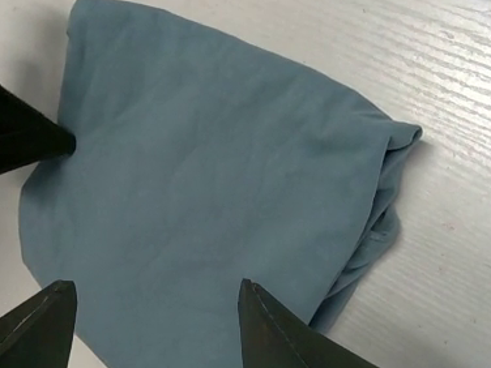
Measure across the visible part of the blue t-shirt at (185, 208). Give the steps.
Real span ~ 23.0 cm
Edges: (101, 359), (272, 54)
Span in pixels = sqrt((272 - 101)**2 + (359 - 54)**2) = 350 px
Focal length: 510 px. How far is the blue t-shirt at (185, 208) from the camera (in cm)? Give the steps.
Distance = focal length * real span / span in pixels = 510 * 23.0 / 350 = 33.5 cm
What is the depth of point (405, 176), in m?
0.26
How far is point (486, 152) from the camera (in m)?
0.24
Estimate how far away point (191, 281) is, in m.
0.32
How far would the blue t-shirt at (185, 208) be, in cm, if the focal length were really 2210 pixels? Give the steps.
Distance = focal length * real span / span in pixels = 2210 * 23.0 / 350 = 145.2 cm
